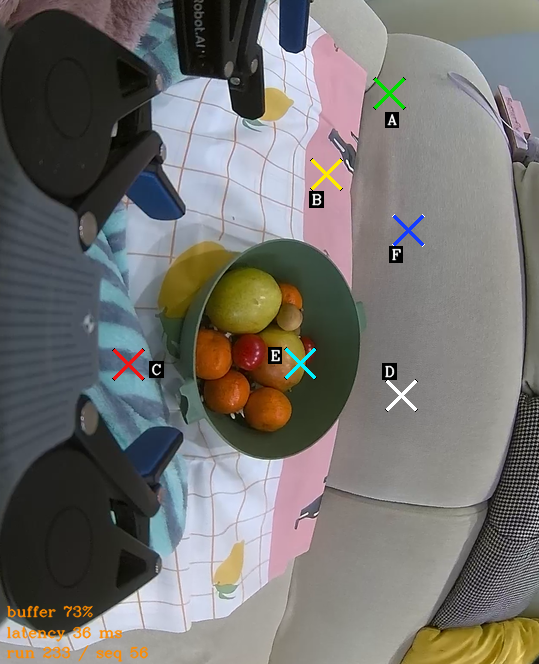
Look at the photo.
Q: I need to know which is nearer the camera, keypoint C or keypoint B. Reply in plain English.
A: Keypoint C, it seems.
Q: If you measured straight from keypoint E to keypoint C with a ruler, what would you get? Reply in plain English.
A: Approximately 17.1 centimetres.
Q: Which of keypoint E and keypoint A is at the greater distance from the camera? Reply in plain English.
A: Keypoint A, it's more distant.
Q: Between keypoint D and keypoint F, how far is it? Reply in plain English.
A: Just about 24.9 centimetres.
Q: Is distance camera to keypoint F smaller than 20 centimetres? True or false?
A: False.
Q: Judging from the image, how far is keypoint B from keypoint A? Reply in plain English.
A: Straight line: 29.2 centimetres.
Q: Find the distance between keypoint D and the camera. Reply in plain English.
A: 43.4 centimetres.
